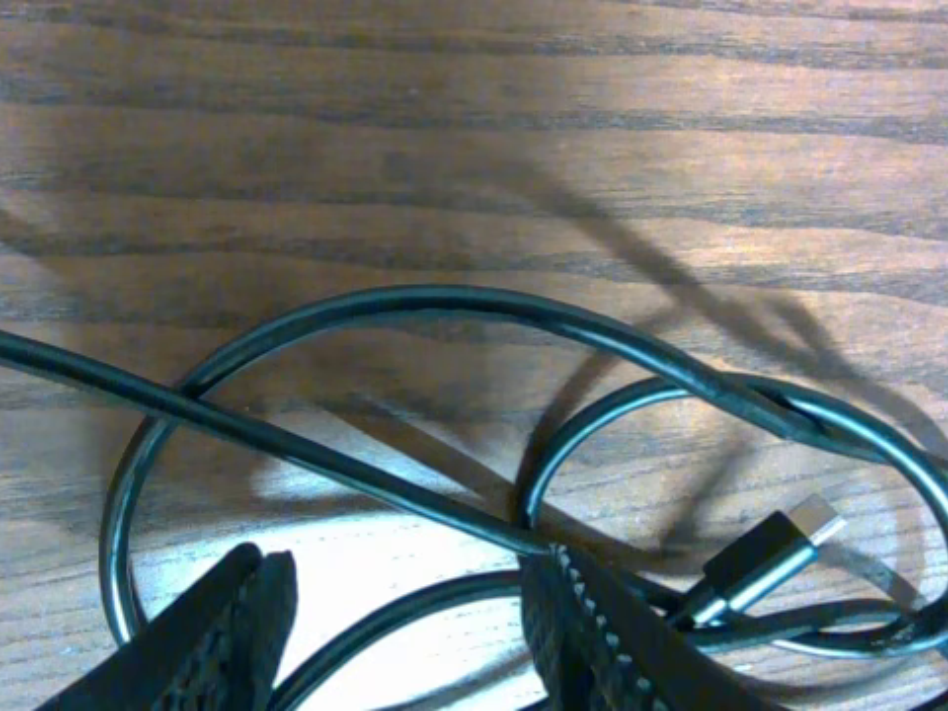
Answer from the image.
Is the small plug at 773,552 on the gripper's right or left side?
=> Right
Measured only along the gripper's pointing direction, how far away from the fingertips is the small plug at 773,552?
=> 1.7 cm
